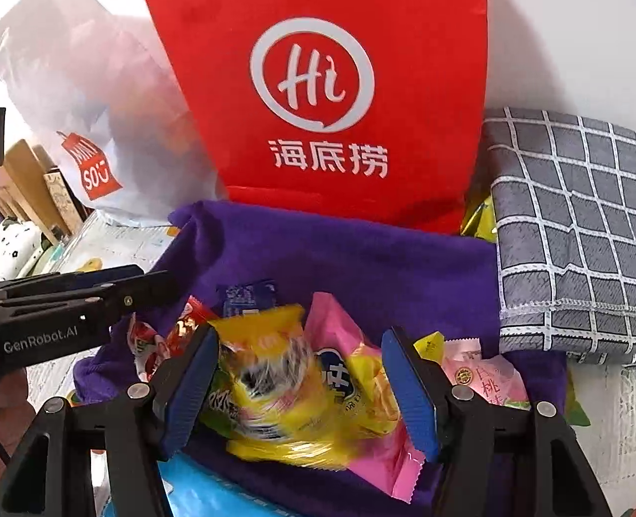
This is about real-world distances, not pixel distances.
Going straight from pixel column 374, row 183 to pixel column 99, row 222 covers 40.6 cm.
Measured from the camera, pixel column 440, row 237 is 23.0 cm away.
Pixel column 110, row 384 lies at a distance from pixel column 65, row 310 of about 14.3 cm.
